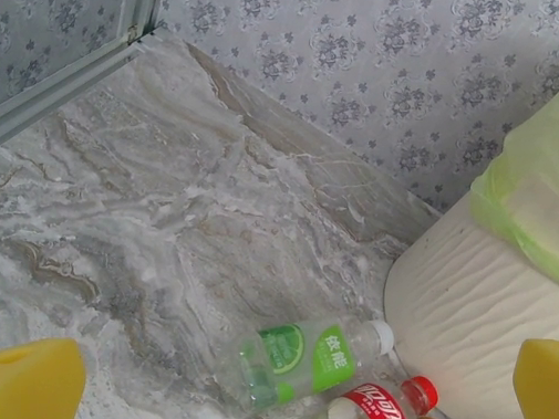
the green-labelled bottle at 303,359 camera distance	0.34 meters.
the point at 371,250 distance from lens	0.52 meters.
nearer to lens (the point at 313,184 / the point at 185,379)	The point at 185,379.
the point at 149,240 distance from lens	0.41 meters.
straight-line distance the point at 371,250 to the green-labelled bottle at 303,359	0.21 meters.
